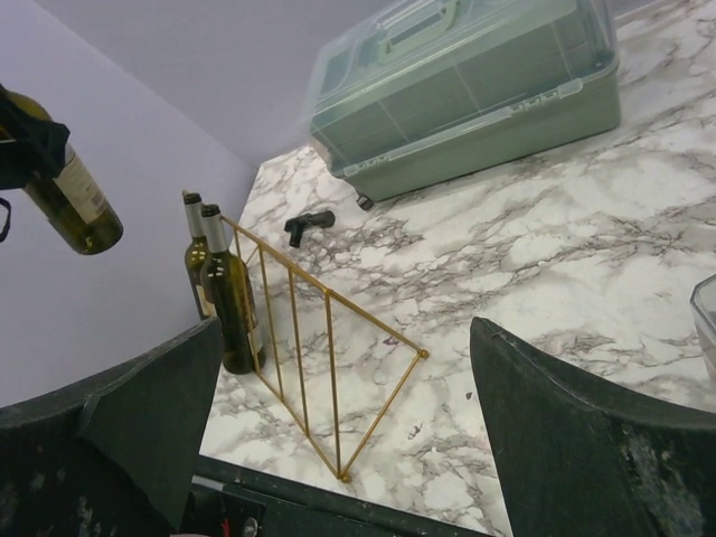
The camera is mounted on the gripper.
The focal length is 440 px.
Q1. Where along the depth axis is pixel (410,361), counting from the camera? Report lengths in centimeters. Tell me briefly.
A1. The camera is separated from pixel (410,361) by 59.6 cm.

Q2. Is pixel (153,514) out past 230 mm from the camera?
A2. No.

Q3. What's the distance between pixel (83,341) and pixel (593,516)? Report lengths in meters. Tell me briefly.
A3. Pixel (593,516) lies at a distance from pixel (83,341) of about 0.929 m.

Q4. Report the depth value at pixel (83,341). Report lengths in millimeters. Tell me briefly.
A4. The camera is separated from pixel (83,341) by 809 mm.

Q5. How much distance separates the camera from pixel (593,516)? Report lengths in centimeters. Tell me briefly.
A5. The camera sees pixel (593,516) at a depth of 7.2 cm.

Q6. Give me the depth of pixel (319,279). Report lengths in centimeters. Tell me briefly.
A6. From the lens, pixel (319,279) is about 79.2 cm away.

